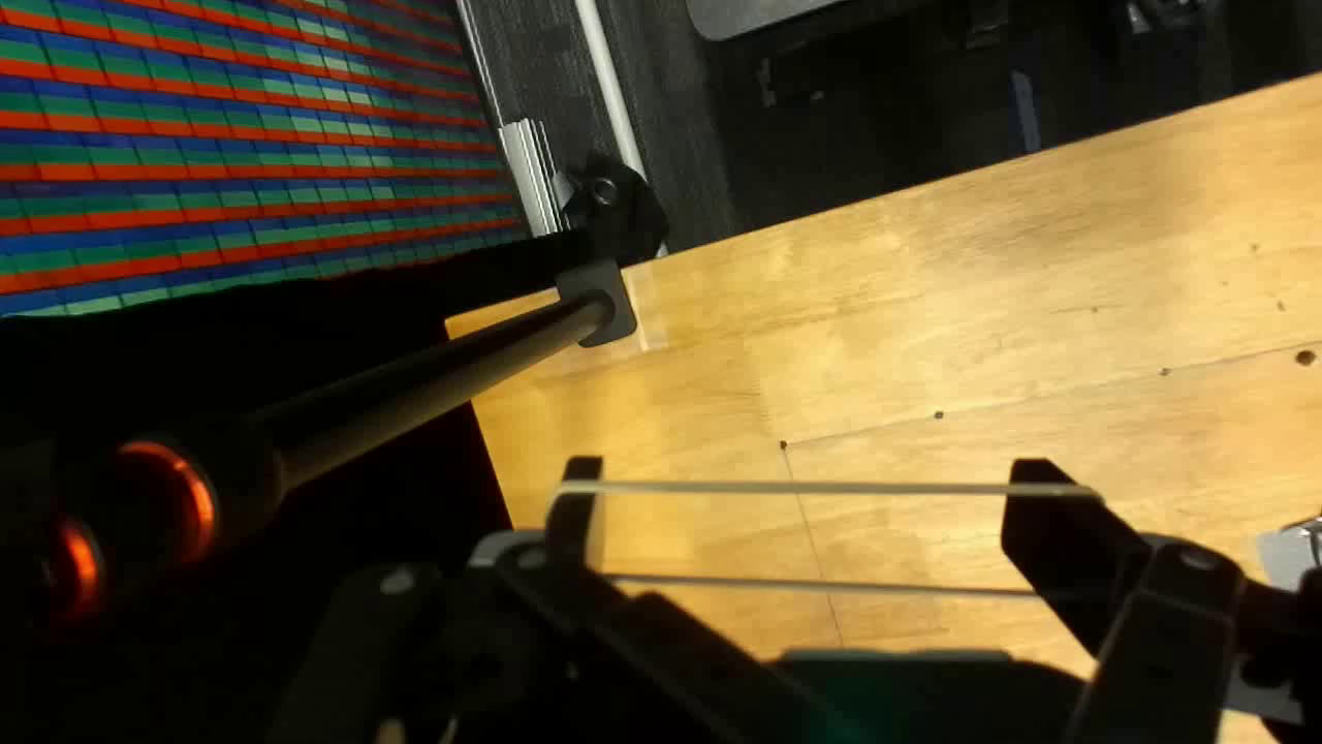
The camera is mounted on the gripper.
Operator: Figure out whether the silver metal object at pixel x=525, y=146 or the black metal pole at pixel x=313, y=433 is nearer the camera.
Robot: The black metal pole.
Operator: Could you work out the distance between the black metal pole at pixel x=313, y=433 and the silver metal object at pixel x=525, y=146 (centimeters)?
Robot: 110.5 cm.
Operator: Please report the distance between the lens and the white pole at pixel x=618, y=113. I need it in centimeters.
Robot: 124.8 cm.
